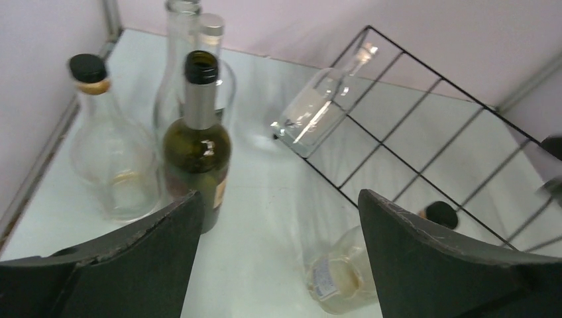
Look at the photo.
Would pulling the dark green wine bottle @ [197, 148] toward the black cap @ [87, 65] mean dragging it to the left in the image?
Yes.
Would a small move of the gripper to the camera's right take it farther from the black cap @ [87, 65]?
Yes.
